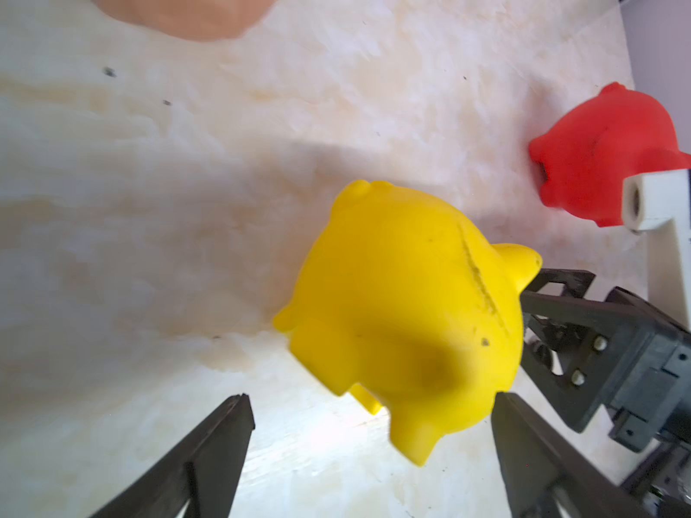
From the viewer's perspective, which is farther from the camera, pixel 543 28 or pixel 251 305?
pixel 543 28

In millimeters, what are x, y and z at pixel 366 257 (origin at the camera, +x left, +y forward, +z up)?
(-8, 108, 1)

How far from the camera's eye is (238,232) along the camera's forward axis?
0.170m

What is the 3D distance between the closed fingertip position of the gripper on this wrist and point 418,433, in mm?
27

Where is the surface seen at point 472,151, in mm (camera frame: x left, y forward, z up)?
(-121, 262, 95)

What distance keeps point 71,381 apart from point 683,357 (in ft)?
0.933

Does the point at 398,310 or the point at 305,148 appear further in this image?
the point at 305,148

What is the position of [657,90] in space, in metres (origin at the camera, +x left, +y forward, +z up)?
(-0.588, 0.486, 0.296)

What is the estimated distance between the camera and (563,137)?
265 mm

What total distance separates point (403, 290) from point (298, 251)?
95 millimetres

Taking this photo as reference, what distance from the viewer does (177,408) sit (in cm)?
15.2

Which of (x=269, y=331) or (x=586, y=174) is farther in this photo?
(x=586, y=174)

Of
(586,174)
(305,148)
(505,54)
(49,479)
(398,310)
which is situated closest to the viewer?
(398,310)

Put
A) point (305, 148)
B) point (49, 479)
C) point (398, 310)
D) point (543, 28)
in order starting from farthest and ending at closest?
point (543, 28)
point (305, 148)
point (49, 479)
point (398, 310)

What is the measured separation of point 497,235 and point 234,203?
0.758 feet

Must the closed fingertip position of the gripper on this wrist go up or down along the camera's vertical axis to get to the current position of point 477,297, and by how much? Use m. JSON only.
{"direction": "up", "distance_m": 0.034}

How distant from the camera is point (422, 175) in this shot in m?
0.232

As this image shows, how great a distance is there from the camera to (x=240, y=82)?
0.177m

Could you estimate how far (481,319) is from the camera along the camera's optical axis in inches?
4.13

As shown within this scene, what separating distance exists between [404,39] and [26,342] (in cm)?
29.5

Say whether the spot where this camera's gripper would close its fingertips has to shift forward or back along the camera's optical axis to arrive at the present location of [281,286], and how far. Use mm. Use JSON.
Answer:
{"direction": "forward", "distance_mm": 81}

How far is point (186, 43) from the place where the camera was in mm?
167

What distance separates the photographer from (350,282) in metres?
0.109

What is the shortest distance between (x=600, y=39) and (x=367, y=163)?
517mm

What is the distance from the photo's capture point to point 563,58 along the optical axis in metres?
0.360

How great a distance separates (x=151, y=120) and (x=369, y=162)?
13.1 centimetres

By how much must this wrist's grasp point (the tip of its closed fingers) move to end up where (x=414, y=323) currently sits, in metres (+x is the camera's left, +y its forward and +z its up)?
(-0.017, 0.006, 0.026)
